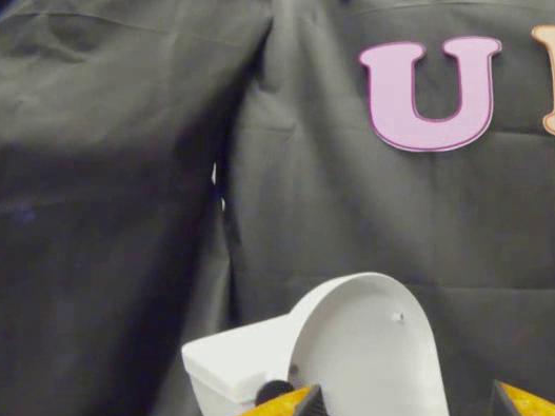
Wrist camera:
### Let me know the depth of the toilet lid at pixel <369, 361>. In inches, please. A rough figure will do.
17 in.

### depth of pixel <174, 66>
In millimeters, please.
636 mm.

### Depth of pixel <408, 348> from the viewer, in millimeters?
465 mm.

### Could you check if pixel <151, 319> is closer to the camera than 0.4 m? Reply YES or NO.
NO.

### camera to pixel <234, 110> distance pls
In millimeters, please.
859 mm.

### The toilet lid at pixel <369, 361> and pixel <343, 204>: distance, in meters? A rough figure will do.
0.41 m.

